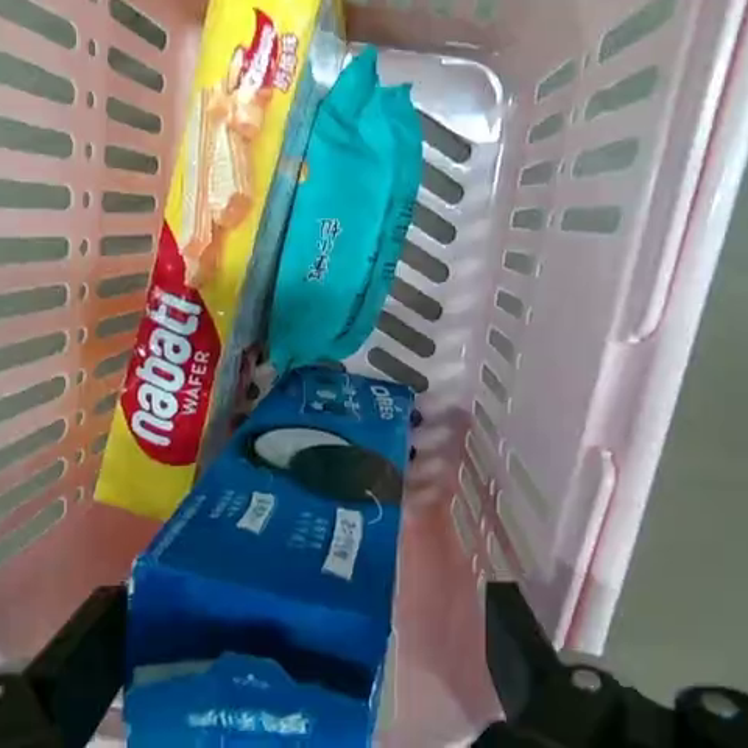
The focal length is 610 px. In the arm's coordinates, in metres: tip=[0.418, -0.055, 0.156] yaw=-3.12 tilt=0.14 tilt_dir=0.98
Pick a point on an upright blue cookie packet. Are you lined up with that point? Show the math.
Upright blue cookie packet: pixel (275, 571)
Where the gripper would land: (313, 588)
Error right in the picture ≈ -0.006 m
Error up in the picture ≈ 0.014 m
Picture right, in the arm's axes = (cos(yaw), sin(yaw)) = (cos(-3.12), sin(-3.12)) = (-1.000, -0.022)
Picture up, in the arm's axes = (-sin(yaw), cos(yaw)) = (0.022, -1.000)
Move = error right * picture right + error up * picture up = -0.006 * (-1.000, -0.022) + 0.014 * (0.022, -1.000) = (0.006, -0.014) m
Goal = tip + move = (0.418, -0.055) + (0.006, -0.014) = (0.424, -0.069) m
Distance to move = sqrt(0.006^2 + (-0.014)^2) = 0.015 m
Lined up (within 0.02 m)? 0.015 < 0.02, so yes
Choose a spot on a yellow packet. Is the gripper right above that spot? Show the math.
Yellow packet: pixel (209, 265)
Where the gripper would land: (313, 588)
Error right in the picture ≈ -0.039 m
Error up in the picture ≈ 0.080 m
Picture right, in the arm's axes = (cos(yaw), sin(yaw)) = (cos(-3.12), sin(-3.12)) = (-1.000, -0.022)
Picture up, in the arm's axes = (-sin(yaw), cos(yaw)) = (0.022, -1.000)
Move = error right * picture right + error up * picture up = -0.039 * (-1.000, -0.022) + 0.080 * (0.022, -1.000) = (0.041, -0.079) m
Goal = tip + move = (0.418, -0.055) + (0.041, -0.079) = (0.459, -0.134) m
Distance to move = sqrt(0.041^2 + (-0.079)^2) = 0.089 m
Lined up (within 0.02 m)? 0.089 >= 0.02, so no
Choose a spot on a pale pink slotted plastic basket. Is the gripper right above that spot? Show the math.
Pale pink slotted plastic basket: pixel (719, 234)
Where the gripper would land: (313, 588)
Error right in the picture ≈ 0.090 m
Error up in the picture ≈ 0.089 m
Picture right, in the arm's axes = (cos(yaw), sin(yaw)) = (cos(-3.12), sin(-3.12)) = (-1.000, -0.022)
Picture up, in the arm's axes = (-sin(yaw), cos(yaw)) = (0.022, -1.000)
Move = error right * picture right + error up * picture up = 0.090 * (-1.000, -0.022) + 0.089 * (0.022, -1.000) = (-0.088, -0.091) m
Goal = tip + move = (0.418, -0.055) + (-0.088, -0.091) = (0.330, -0.146) m
Distance to move = sqrt((-0.088)^2 + (-0.091)^2) = 0.127 m
Lined up (within 0.02 m)? 0.127 >= 0.02, so no
